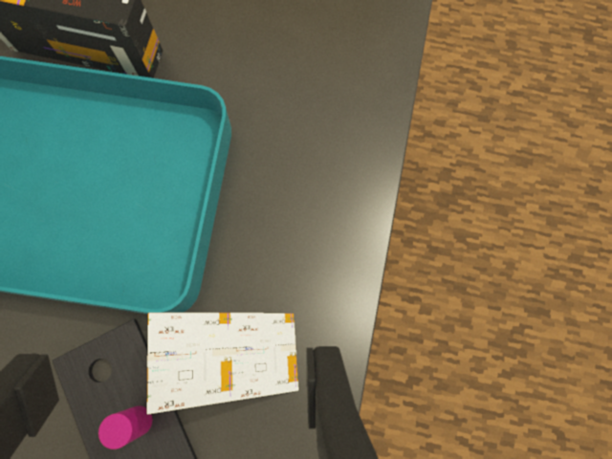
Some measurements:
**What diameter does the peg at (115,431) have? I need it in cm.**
2.6

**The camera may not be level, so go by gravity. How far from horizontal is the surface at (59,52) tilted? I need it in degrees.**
90

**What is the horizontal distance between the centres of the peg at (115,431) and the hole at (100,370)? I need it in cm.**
6.0

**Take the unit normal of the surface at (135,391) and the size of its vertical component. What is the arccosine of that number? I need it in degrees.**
0

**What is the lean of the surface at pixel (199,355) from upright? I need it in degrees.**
46

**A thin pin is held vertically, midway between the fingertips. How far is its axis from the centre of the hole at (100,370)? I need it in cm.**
14.6

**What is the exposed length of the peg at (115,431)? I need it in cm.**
5.7

